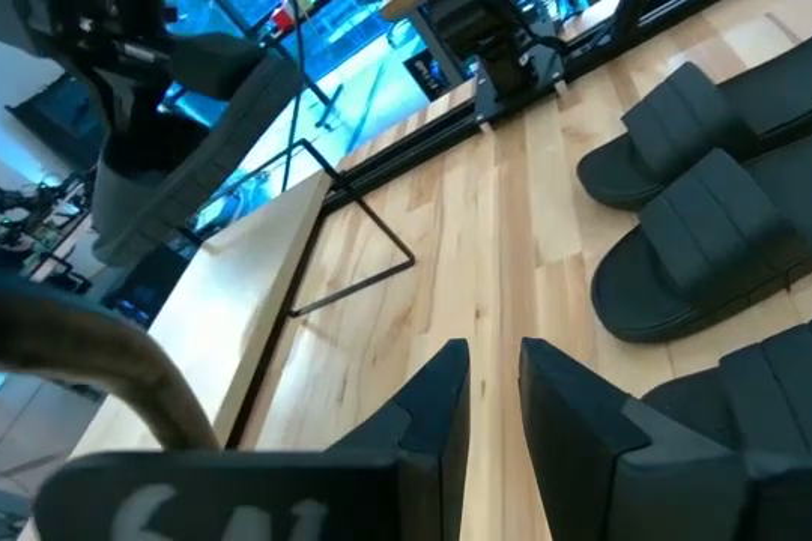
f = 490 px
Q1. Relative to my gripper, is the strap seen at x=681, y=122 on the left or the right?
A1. Right.

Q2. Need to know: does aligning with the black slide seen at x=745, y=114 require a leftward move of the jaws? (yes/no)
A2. No.

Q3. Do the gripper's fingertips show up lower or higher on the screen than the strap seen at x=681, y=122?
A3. Lower.

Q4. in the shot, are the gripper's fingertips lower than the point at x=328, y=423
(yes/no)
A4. No.

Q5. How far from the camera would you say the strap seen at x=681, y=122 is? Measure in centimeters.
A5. 35.8 centimetres.

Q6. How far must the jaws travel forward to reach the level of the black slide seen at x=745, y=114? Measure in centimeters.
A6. 28.8 centimetres.

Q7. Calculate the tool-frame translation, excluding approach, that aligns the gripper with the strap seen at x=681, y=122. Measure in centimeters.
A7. 15.8 centimetres to the right and 4.0 centimetres up.

